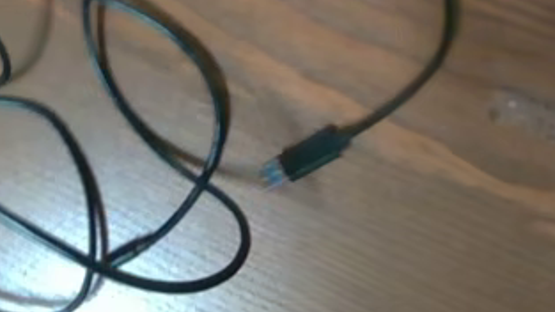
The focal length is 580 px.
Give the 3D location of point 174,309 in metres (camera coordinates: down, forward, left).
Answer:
(0.081, 0.297, 0.054)

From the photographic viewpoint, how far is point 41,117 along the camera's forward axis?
0.983ft

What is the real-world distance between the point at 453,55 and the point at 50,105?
0.664 feet

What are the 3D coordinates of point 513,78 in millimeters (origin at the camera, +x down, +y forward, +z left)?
(-34, 286, -103)

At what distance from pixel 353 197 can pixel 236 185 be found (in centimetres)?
5.7

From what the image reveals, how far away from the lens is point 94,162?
0.978 feet

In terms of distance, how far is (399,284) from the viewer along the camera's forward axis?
0.29 meters

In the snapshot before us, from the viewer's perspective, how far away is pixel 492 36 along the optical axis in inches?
11.29

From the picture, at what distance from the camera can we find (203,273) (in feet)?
0.97

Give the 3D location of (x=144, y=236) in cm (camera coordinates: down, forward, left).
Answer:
(4.3, 29.7, 7.1)

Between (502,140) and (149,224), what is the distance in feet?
0.57

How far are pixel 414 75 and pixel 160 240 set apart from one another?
0.486 ft

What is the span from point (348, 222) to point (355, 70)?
73mm

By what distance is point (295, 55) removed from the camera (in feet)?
0.96

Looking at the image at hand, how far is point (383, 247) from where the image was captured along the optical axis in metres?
0.29

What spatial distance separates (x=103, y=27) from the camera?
0.973 ft

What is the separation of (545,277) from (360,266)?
0.263 ft

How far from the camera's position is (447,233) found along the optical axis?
0.948ft
